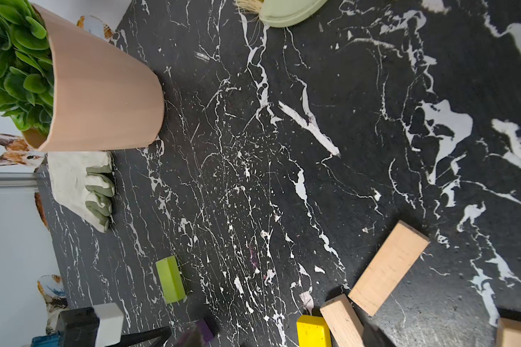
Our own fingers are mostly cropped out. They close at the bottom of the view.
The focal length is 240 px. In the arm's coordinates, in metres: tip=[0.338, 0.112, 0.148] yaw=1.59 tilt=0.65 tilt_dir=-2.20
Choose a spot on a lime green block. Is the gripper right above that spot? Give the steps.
Lime green block: at (169, 279)
Where the gripper would land: (365, 252)
Gap right in the picture ≈ -0.264 m
Gap up in the picture ≈ -0.074 m
Picture right, in the arm's axes = (cos(yaw), sin(yaw)) = (cos(1.59), sin(1.59)) = (-0.019, 1.000)
Picture up, in the arm's axes = (-sin(yaw), cos(yaw)) = (-1.000, -0.019)
Move = gap right · picture right + gap up · picture up = -0.264 · (-0.019, 1.000) + (-0.074) · (-1.000, -0.019) = (0.079, -0.263) m
Goal = tip + move = (0.338, 0.112) + (0.079, -0.263) = (0.417, -0.151) m
Length of the move = √(0.079² + (-0.263)²) = 0.275 m
Lined up (within 0.02 m)? 0.275 ≥ 0.02, so no
